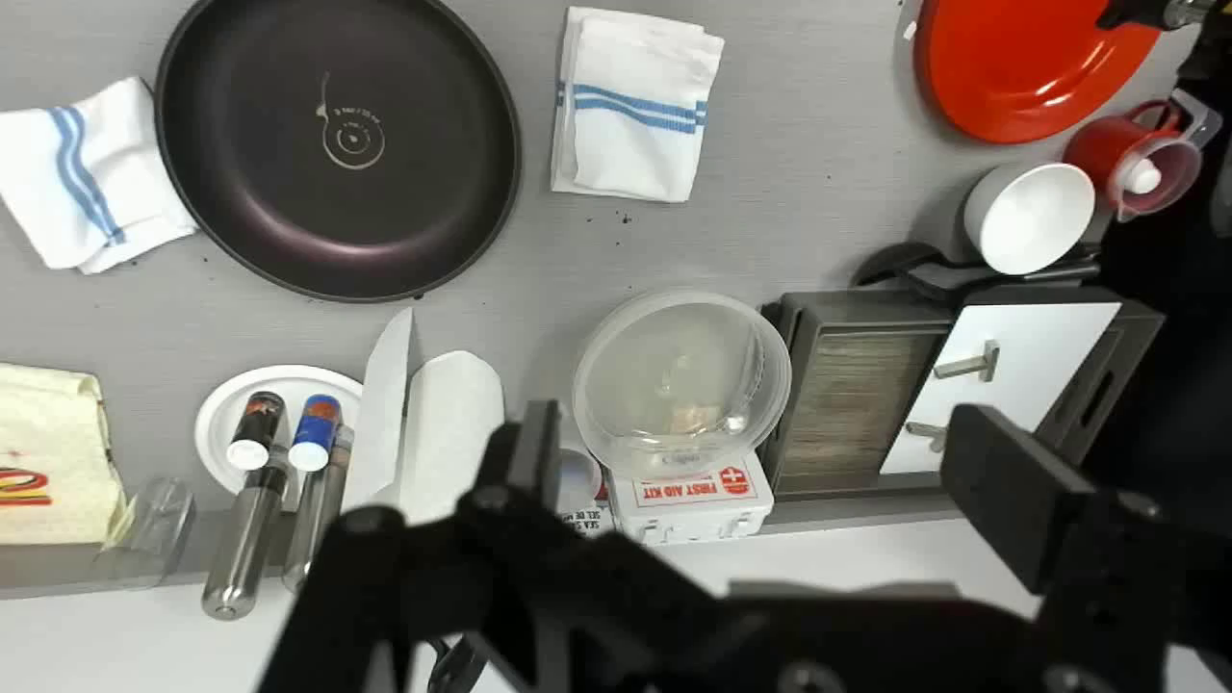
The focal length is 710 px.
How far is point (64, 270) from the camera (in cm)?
71.0
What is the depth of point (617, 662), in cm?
10.1
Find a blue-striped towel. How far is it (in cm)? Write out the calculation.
Position in the image: (101, 183)
Opposite edges: (61, 107), (116, 264)
Apparent size = √((116 − 61)² + (264 − 107)²) = 166 px
Real size ≈ 15.0 cm
Distance from the camera = focal length × real size ÷ apparent size = 710 × 15.0 ÷ 166 = 64.2 cm
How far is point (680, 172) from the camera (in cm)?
73.0
